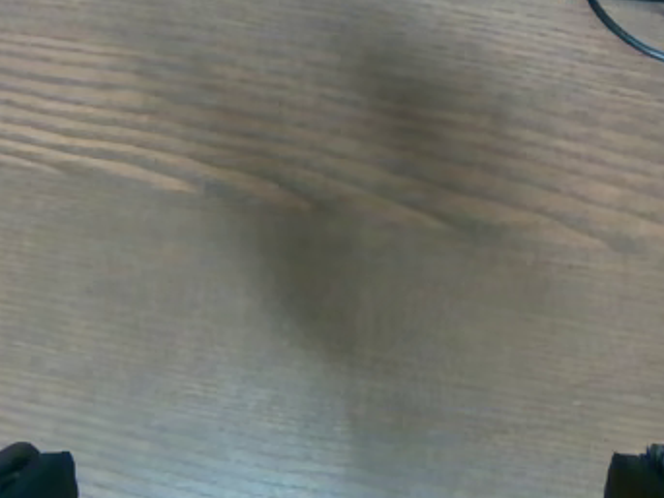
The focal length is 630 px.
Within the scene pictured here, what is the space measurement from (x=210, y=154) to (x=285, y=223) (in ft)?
0.192

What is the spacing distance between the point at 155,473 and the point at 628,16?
0.370 metres

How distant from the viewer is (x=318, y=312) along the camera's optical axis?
32.6cm

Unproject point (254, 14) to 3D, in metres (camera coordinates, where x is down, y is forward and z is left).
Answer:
(-0.138, 0.374, 0.045)

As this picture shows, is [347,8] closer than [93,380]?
No

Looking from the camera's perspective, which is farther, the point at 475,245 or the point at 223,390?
the point at 475,245

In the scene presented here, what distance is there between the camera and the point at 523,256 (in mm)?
335

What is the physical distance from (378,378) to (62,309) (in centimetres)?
16.6

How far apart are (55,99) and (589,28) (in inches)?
12.35

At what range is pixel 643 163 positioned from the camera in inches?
13.78

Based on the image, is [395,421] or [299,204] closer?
[395,421]

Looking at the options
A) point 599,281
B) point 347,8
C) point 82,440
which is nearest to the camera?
point 82,440

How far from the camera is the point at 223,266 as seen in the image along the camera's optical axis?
332mm

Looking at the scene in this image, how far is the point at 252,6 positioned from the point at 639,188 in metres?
0.246

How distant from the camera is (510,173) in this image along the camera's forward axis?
0.348 metres

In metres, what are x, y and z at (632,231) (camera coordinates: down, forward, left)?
(-0.009, 0.339, -0.164)

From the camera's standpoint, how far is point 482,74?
0.364 m

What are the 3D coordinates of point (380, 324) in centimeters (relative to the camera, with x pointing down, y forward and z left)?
(3.9, 32.5, -2.5)

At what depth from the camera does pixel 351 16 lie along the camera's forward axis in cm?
37.4

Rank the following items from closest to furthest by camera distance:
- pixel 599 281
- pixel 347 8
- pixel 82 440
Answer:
pixel 82 440, pixel 599 281, pixel 347 8

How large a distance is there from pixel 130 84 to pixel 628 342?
30.7cm

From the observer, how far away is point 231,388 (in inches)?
12.43

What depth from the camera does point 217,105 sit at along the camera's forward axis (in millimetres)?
358
